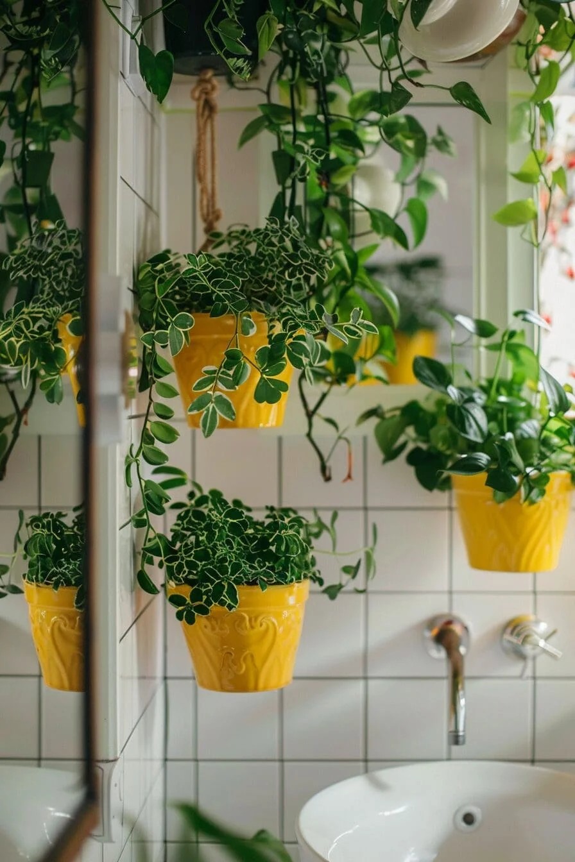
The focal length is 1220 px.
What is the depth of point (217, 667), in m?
1.380
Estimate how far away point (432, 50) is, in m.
1.332
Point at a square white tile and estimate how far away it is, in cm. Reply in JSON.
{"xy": [402, 633], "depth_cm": 157.8}
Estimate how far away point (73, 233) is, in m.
1.199
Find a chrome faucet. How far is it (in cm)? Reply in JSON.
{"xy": [454, 650], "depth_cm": 151.7}
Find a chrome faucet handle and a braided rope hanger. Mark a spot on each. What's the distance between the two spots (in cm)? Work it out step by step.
Chrome faucet handle: at (529, 639), depth ≈ 153.4 cm
Braided rope hanger: at (207, 152), depth ≈ 152.7 cm
Offset across the image ≈ 73.5 cm
Depth offset = 153.4 - 152.7 = 0.7 cm
Total distance = √(offset across the image² + depth offset²) = √(73.5² + 0.7²) = 73.5 cm
